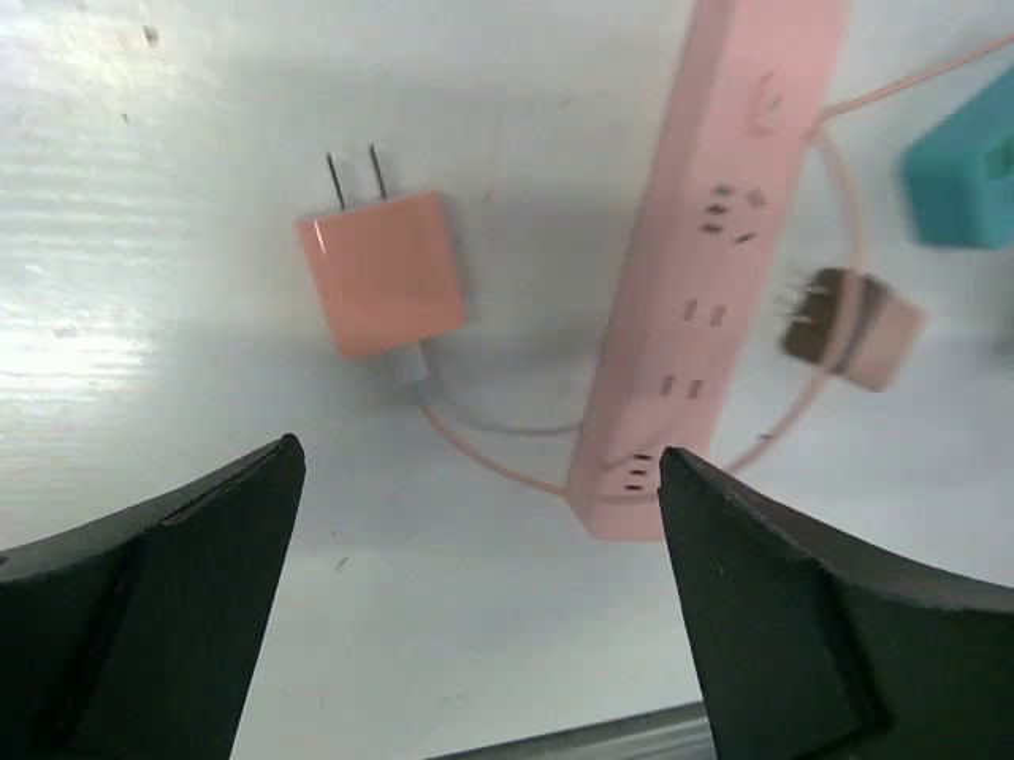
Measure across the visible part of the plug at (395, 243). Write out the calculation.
Real size: about 4.0 cm
Edge pixels: (310, 265), (445, 231)
Size in the image = sqrt((445 - 310)^2 + (265 - 231)^2) = 139 px
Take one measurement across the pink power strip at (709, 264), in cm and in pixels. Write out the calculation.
Real size: about 4.9 cm
Edge pixels: (632, 242), (764, 281)
Size in the image = sqrt((764 - 632)^2 + (281 - 242)^2) = 138 px
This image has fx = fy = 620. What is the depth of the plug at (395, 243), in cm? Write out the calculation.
Depth = focal length * real size / size in the image = 620 * 4.0 / 139 = 17.8 cm
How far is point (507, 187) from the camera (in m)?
0.209
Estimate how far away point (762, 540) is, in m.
0.090
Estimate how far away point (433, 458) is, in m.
0.232
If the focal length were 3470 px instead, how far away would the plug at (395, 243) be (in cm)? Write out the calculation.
Depth = focal length * real size / size in the image = 3470 * 4.0 / 139 = 99.9 cm
